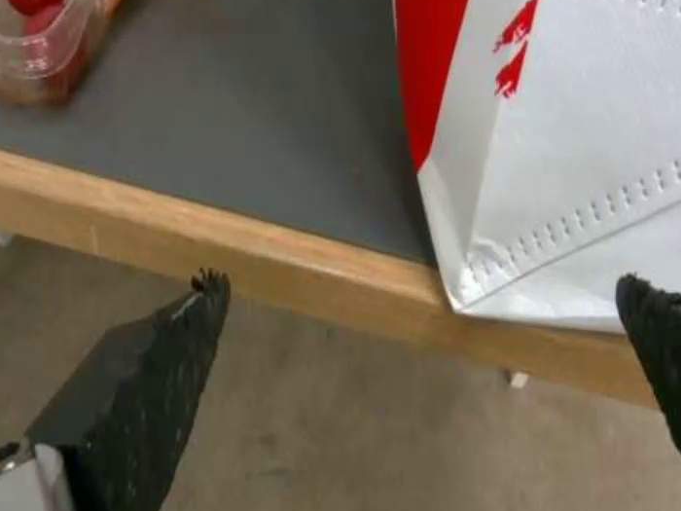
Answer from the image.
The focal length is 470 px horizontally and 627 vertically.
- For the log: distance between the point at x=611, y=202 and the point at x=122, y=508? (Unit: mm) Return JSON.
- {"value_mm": 149}
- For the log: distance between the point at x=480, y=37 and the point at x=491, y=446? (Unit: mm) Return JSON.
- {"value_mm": 959}
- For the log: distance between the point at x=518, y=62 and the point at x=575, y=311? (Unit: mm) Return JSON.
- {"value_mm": 73}
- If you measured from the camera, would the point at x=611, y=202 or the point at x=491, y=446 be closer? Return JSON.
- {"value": "point at x=611, y=202"}
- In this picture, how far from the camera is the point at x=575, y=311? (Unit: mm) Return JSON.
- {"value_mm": 167}
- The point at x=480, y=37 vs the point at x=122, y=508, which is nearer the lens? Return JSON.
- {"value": "point at x=122, y=508"}
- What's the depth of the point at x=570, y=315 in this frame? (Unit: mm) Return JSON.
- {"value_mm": 167}
